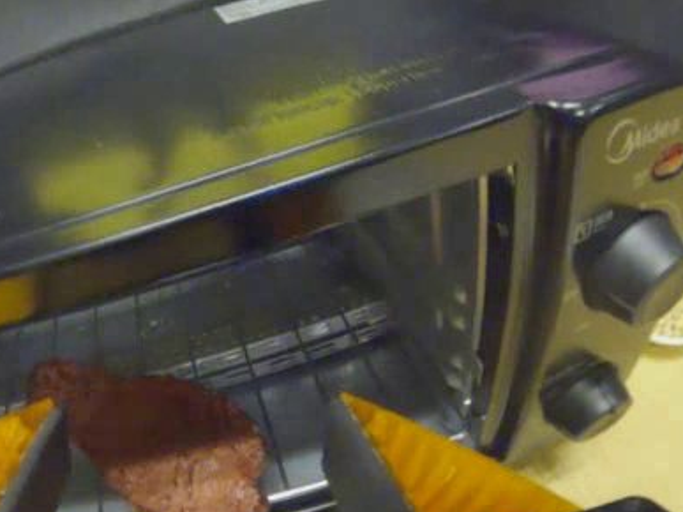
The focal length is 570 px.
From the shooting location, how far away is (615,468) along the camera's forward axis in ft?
0.759

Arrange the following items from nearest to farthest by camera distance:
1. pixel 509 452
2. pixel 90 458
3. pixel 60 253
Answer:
pixel 60 253 → pixel 90 458 → pixel 509 452

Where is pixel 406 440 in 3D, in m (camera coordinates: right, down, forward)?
(0.018, 0.051, 0.131)

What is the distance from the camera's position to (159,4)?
40.7 cm

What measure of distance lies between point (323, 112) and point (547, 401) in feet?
0.463

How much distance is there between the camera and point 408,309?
0.252 m

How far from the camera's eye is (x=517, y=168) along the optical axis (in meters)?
0.124

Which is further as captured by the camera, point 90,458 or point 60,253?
point 90,458

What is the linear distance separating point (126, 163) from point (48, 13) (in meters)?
0.366

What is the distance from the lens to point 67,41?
15.42 inches

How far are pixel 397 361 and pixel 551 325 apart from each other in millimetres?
118

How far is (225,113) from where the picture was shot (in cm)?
14.0

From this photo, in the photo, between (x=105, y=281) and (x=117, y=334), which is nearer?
(x=105, y=281)

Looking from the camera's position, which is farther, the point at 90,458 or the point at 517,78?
the point at 90,458

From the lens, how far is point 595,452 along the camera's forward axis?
0.242 m

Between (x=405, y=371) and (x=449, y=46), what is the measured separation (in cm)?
16.7

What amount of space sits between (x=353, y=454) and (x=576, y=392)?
0.098 metres

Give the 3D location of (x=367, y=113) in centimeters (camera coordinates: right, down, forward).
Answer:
(0.7, -3.5, 12.2)

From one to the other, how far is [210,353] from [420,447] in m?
0.170

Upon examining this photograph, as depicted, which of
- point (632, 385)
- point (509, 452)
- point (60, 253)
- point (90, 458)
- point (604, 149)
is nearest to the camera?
point (60, 253)

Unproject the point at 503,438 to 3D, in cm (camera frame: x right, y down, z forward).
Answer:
(6.7, 8.2, 20.6)

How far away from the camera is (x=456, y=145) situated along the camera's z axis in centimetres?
11.0

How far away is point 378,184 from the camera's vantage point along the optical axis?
0.108m
